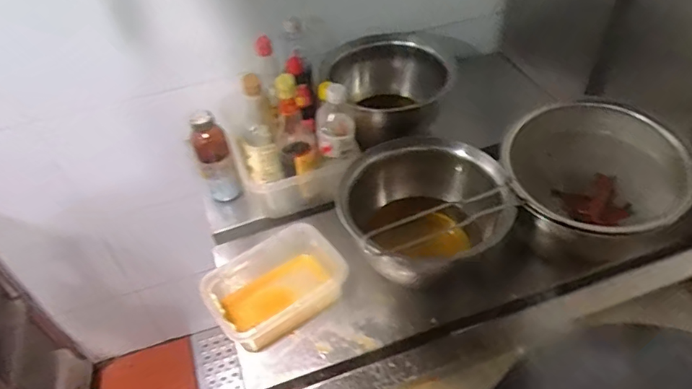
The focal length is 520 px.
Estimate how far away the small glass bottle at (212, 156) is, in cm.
94.7
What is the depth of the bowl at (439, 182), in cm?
81.7
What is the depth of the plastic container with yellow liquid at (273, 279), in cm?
82.4
